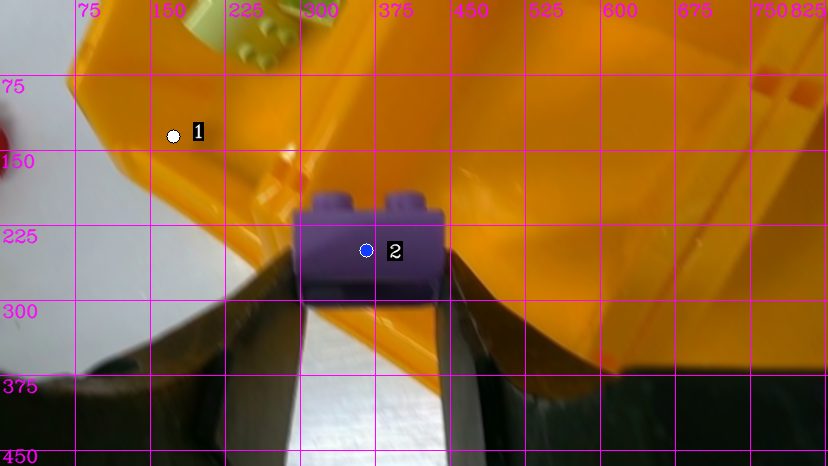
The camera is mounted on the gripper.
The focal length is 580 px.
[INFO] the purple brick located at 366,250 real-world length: 3.3 centimetres
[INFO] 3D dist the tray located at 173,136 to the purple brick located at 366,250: 20.9 centimetres
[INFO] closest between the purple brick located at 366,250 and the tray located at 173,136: The purple brick
